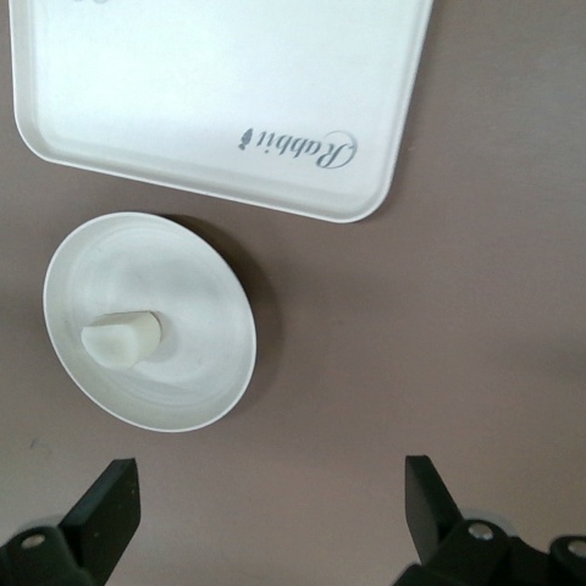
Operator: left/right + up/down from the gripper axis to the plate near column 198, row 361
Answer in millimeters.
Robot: left: 80 and down: 30
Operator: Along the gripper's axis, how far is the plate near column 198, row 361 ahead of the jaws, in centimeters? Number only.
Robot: 25.7
